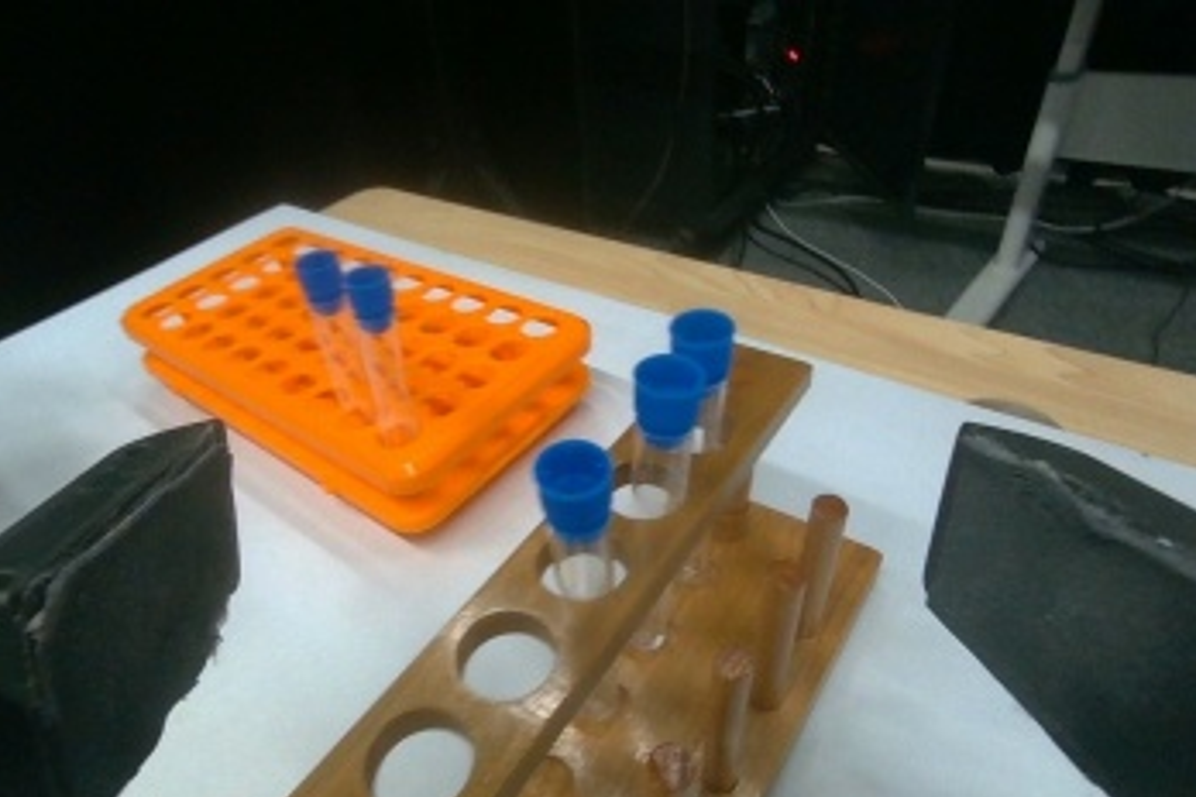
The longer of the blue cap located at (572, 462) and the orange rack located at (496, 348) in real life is the orange rack.
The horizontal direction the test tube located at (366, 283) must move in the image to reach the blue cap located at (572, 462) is right.
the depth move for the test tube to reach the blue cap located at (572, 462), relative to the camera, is closer
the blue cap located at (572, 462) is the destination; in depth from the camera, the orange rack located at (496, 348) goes closer
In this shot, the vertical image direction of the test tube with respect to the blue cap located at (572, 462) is up.
